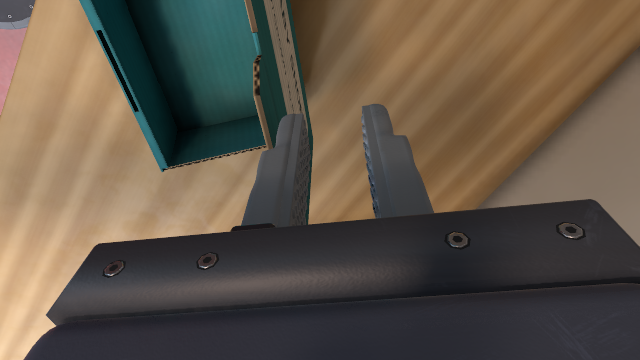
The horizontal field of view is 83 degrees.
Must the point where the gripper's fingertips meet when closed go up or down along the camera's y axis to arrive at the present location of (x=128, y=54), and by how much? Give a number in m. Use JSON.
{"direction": "up", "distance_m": 0.085}

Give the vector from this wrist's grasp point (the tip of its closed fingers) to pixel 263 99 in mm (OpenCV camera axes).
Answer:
(-32, -13, -2)

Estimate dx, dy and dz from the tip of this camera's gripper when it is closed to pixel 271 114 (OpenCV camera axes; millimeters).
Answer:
(-30, -9, 11)

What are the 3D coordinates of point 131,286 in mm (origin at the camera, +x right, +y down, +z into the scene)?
(-38, 21, 72)

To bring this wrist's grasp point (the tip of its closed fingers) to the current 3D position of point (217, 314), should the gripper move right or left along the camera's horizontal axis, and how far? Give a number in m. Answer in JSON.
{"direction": "left", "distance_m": 0.025}

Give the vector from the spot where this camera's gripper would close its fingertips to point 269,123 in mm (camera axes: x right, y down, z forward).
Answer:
(-30, -3, 5)

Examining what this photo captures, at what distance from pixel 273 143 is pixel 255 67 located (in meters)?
0.04

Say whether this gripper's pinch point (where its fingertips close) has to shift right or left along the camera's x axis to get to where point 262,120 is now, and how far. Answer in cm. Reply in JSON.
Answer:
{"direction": "left", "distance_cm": 3.2}

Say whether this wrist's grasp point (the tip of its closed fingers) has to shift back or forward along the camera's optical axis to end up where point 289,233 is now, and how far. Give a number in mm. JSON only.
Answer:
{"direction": "back", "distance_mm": 84}

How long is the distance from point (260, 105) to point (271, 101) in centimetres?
2.1

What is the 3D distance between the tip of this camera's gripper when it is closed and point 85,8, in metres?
0.23

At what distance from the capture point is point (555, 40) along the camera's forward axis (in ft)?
1.49

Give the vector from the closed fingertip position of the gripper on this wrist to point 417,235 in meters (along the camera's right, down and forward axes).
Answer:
(0.013, 0.034, -0.090)

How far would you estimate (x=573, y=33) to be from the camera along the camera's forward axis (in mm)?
455

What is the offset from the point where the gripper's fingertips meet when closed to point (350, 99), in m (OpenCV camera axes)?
(0.030, -0.075, 0.277)

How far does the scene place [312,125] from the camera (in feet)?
1.47

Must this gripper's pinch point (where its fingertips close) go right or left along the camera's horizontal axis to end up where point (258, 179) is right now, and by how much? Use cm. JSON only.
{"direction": "left", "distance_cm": 2.7}

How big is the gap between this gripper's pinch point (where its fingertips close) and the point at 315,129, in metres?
0.29

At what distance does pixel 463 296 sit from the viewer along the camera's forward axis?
0.06 m

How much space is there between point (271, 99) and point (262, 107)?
0.02 meters
